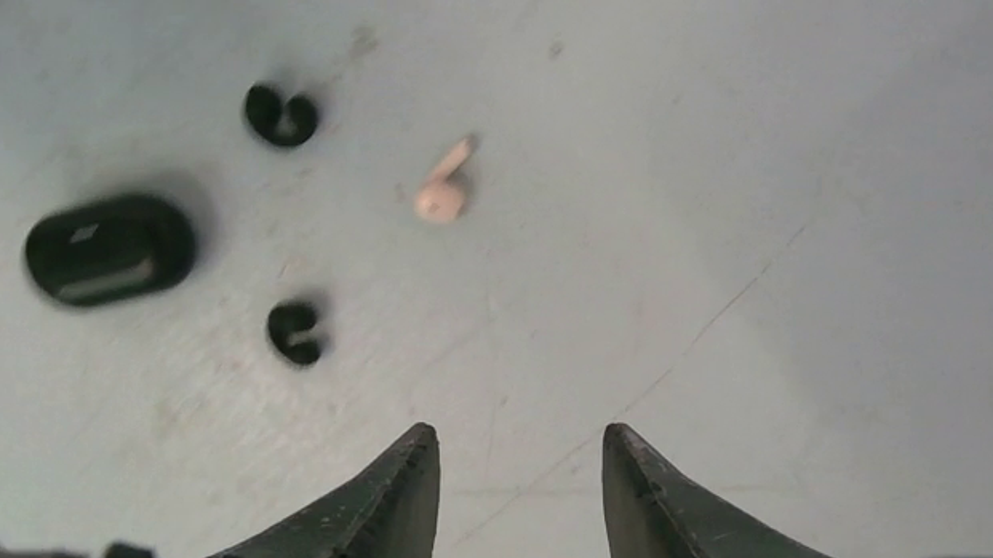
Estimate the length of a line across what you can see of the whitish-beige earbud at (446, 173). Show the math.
Physical span ≈ 2.8 cm
Edges: (434, 221), (453, 148)
Apparent span = √((453 - 434)² + (221 - 148)²) = 75 px
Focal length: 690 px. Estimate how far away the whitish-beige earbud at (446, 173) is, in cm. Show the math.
Depth = focal length × physical span / apparent span = 690 × 2.8 / 75 = 25.8 cm
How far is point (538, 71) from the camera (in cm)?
25.0
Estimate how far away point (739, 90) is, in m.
0.24
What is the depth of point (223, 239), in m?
0.27
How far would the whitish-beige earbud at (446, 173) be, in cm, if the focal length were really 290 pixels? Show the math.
Depth = focal length × physical span / apparent span = 290 × 2.8 / 75 = 10.8 cm
